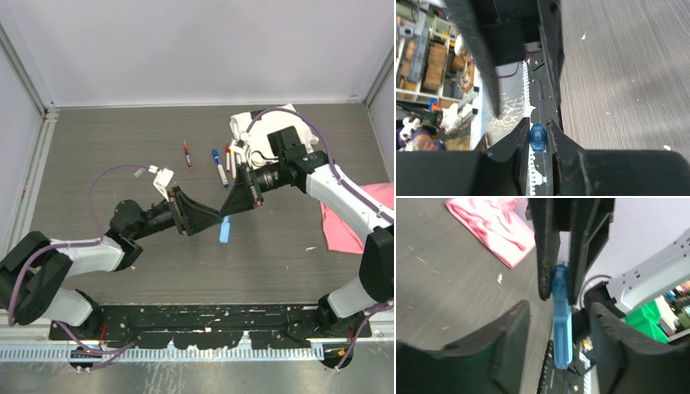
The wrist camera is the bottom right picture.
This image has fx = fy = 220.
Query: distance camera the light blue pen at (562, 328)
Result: Around 15.6 cm.
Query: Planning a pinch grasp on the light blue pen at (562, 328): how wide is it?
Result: Around 1.2 cm.
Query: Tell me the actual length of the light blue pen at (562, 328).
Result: Around 7.6 cm.
